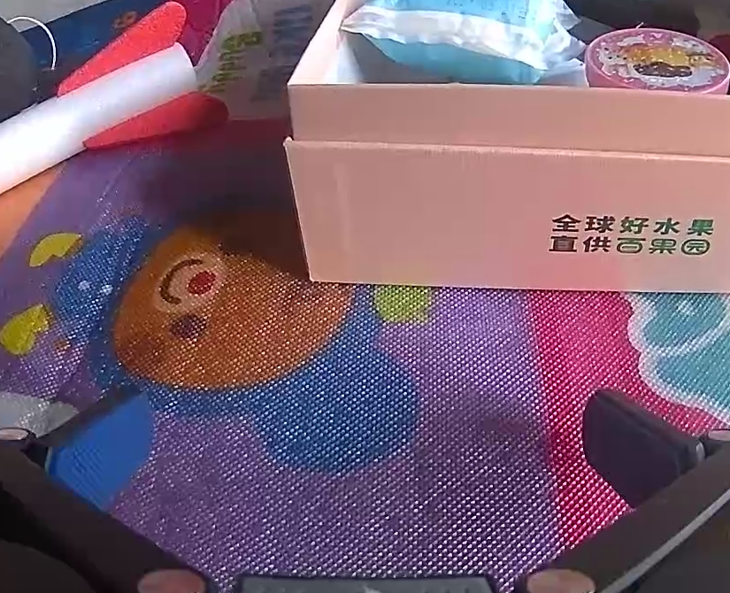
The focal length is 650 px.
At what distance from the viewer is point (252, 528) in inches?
5.95

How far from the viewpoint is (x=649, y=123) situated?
0.504 ft

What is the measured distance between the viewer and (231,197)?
254 mm

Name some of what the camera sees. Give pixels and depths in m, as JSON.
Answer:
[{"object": "patchwork blanket", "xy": [269, 349], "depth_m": 0.194}, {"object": "pink box", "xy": [614, 206], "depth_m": 0.172}]

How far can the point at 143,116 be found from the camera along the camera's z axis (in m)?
0.291

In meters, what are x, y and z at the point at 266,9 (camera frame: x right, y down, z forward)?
(-0.062, -0.179, 0.381)

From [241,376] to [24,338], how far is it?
0.083m

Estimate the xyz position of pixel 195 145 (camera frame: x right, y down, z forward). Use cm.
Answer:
(-7.7, -6.8, 28.8)

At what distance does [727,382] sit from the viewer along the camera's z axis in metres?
0.166

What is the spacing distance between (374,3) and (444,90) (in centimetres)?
8.8

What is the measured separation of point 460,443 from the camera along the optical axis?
6.48 inches

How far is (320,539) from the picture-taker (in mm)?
148

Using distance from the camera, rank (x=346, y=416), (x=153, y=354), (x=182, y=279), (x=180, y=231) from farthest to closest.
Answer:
(x=180, y=231), (x=182, y=279), (x=153, y=354), (x=346, y=416)

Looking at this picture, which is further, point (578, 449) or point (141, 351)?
point (141, 351)

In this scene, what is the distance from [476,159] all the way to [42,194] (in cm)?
20.4

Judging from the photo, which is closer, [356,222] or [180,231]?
[356,222]

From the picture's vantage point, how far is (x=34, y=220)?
0.256 metres

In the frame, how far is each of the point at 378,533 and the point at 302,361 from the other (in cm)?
6.0
